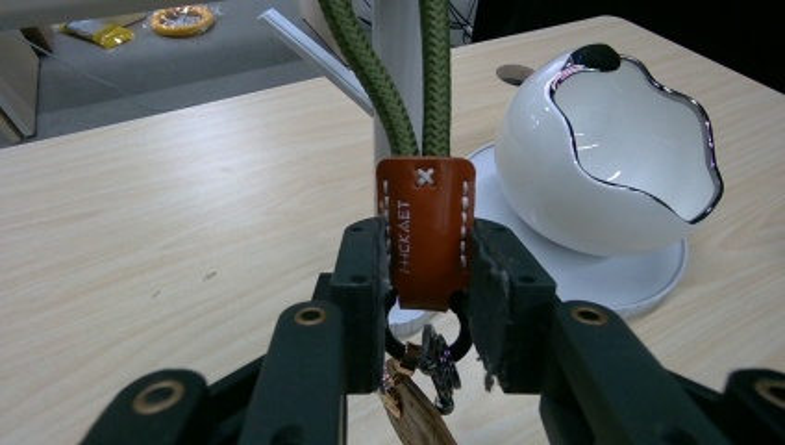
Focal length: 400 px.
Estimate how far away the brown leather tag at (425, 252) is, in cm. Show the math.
Physical span: about 4.0 cm
Opposite edges: (425, 156), (425, 308)
Span in pixels = 308 - 156 = 152 px
Depth = focal length * physical span / span in pixels = 400 * 4.0 / 152 = 10.5 cm
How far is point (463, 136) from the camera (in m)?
0.371
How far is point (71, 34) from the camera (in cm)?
176.6
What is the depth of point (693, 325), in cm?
25.2
